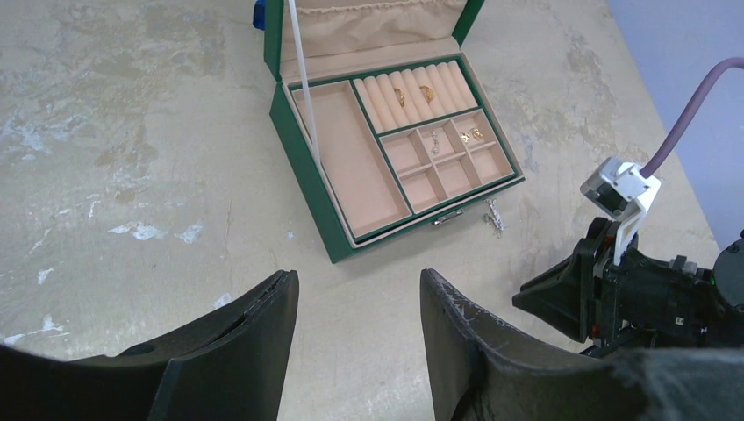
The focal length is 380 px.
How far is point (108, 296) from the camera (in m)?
0.30
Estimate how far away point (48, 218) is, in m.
0.30
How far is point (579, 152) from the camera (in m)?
0.56
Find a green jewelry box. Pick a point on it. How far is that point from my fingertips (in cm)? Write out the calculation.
Where the fingertips would meet: at (357, 278), depth ≈ 14.8 cm
Green jewelry box: at (409, 148), depth ≈ 39.4 cm
Forward = object depth - fingertip depth = 39.4 - 14.8 = 24.6 cm
Right of the fingertips ≈ 4.1 cm
Down from the fingertips ≈ -9.3 cm
Straight-line distance = √(forward² + right² + down²) = √(24.6² + 4.1² + (-9.3)²) = 26.6 cm
